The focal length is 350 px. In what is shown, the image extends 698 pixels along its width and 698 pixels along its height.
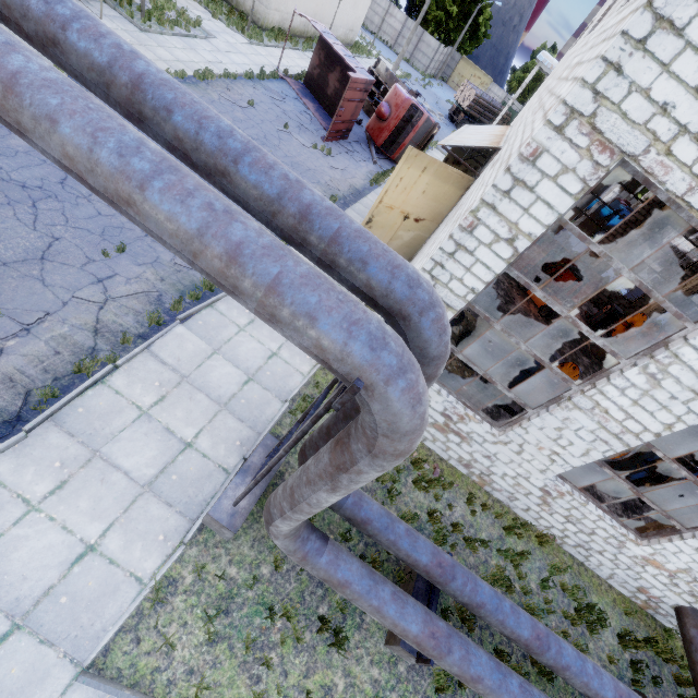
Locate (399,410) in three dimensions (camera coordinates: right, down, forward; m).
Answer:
(0.39, 0.47, 2.65)

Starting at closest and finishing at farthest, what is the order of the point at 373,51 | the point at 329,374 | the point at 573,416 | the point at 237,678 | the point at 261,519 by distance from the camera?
the point at 237,678, the point at 261,519, the point at 573,416, the point at 329,374, the point at 373,51

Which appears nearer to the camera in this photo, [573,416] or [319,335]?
[319,335]

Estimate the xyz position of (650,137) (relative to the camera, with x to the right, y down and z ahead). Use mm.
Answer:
(3838, -2686, 4441)

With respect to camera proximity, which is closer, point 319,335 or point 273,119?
point 319,335

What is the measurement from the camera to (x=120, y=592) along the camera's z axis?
16.5ft

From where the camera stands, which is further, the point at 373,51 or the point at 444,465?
the point at 373,51

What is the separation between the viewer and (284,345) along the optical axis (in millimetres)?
9109

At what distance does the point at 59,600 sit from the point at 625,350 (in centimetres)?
2600

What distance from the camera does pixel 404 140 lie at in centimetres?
2008

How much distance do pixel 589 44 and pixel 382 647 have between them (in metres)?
12.5

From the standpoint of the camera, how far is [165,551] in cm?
555

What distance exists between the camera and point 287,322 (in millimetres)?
2523

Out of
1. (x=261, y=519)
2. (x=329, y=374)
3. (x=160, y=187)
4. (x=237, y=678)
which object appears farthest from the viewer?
(x=329, y=374)

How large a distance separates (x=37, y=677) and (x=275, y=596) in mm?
3047

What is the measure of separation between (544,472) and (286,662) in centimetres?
666

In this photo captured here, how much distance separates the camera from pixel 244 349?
845 centimetres

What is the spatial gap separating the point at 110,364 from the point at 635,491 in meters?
11.4

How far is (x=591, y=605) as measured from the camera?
8.77 meters

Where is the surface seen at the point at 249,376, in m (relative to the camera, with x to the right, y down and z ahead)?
(-2.31, 0.64, 8.08)

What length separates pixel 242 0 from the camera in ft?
76.7

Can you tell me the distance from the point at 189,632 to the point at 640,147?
361 inches

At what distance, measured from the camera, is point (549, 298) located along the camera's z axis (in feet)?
20.4
